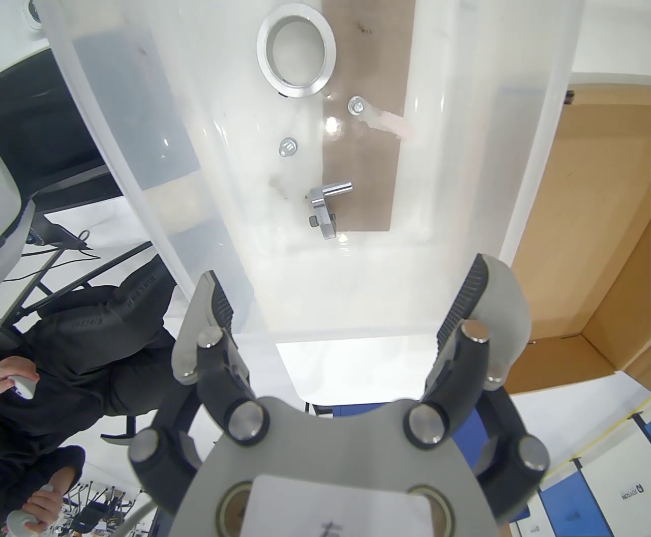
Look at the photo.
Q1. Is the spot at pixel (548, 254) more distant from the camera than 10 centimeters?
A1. yes

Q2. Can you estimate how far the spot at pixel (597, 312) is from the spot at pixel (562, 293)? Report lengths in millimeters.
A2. 82 millimeters

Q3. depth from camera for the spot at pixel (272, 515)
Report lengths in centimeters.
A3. 4.2 centimeters

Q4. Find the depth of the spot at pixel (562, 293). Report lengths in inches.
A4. 11.4 inches

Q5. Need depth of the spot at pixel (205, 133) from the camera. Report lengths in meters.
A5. 0.183 meters

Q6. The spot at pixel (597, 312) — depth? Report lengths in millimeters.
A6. 309 millimeters

